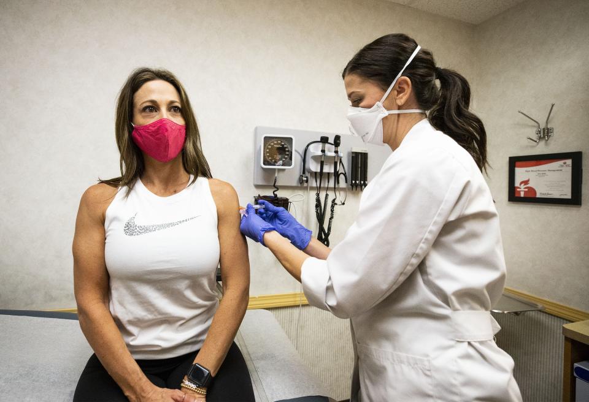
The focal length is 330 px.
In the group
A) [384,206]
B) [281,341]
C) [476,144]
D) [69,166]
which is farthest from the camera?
[69,166]

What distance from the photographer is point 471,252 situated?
0.82 meters

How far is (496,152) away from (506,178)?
204mm

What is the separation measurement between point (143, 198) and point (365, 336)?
34.1 inches

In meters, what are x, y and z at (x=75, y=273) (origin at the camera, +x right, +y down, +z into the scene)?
(-0.72, 0.24, 1.07)

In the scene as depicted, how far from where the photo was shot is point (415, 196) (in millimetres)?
796

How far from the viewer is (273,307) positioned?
210 cm

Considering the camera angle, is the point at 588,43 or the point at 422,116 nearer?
the point at 422,116

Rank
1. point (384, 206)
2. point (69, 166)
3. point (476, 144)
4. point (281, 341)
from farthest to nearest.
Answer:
1. point (69, 166)
2. point (281, 341)
3. point (476, 144)
4. point (384, 206)

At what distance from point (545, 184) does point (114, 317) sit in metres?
2.47

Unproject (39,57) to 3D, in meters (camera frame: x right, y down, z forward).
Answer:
(-1.29, -0.73, 1.65)

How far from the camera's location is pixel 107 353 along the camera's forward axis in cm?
100

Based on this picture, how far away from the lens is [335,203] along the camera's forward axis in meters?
2.19

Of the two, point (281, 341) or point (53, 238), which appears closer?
point (281, 341)

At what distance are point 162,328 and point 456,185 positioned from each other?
3.28 feet

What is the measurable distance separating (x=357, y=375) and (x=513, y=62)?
93.6 inches

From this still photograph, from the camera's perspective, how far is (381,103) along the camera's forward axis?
1.07 metres

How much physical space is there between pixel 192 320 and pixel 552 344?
2.21m

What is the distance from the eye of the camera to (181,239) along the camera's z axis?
1.09 m

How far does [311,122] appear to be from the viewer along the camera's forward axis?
215 cm

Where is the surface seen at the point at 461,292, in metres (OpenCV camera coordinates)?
(0.41, 0.23, 0.80)

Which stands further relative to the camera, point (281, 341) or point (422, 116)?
point (281, 341)

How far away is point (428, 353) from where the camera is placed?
821 mm
